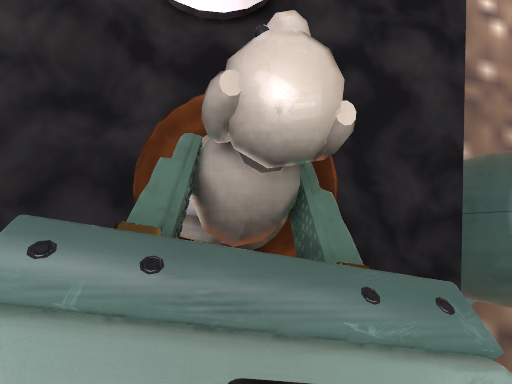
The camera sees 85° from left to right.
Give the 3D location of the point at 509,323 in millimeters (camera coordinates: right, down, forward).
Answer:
(936, 485, 1026)

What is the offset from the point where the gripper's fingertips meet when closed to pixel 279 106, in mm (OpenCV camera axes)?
(12, -6, -79)

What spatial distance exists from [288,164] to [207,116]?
29 millimetres

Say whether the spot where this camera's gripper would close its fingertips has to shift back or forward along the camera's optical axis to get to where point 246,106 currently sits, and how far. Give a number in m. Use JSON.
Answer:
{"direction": "back", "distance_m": 0.077}

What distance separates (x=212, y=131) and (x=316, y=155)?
0.117ft

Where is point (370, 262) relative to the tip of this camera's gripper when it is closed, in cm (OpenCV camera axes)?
(9.4, 7.0, 6.2)

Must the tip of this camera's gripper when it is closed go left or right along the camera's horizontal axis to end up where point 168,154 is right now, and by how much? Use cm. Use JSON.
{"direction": "left", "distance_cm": 5.1}

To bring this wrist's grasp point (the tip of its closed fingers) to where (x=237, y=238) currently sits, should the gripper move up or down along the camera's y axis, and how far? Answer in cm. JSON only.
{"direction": "down", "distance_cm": 3.7}

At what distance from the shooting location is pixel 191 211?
17.3 centimetres

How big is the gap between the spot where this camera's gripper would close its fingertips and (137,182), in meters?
0.062

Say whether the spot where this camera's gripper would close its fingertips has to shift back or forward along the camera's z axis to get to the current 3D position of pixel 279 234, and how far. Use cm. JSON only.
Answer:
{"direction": "forward", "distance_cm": 4.2}

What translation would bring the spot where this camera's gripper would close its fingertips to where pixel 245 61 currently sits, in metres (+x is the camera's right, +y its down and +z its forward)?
(0.003, -0.019, -0.076)

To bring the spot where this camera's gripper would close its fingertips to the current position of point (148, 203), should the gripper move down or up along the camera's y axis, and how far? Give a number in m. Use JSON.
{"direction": "down", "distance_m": 0.020}

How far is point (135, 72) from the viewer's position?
212 mm

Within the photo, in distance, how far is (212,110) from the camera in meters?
0.079

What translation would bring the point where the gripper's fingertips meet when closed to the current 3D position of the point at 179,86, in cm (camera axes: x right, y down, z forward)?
(-5.4, -6.5, 6.4)

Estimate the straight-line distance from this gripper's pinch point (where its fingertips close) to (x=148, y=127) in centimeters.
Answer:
9.8

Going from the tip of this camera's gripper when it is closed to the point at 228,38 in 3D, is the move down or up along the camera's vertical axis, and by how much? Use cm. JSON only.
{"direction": "up", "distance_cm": 10.9}

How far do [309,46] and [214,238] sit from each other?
0.371 feet

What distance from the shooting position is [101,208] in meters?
0.194
